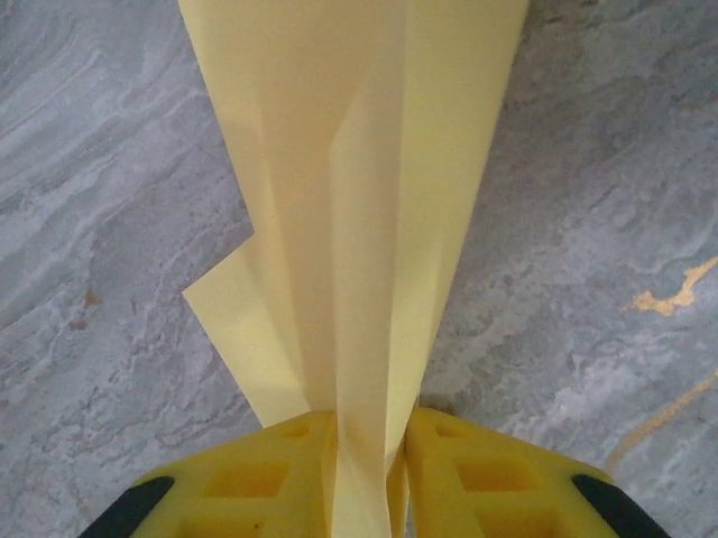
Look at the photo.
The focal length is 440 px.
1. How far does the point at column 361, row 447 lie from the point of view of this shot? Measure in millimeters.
89 mm
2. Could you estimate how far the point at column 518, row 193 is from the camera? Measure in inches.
3.5 in
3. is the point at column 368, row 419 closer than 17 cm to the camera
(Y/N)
Y
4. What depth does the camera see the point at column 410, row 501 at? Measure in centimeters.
8.9 cm
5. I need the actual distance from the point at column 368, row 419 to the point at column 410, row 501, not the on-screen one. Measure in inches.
0.7 in
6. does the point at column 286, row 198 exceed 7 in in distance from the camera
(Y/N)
N
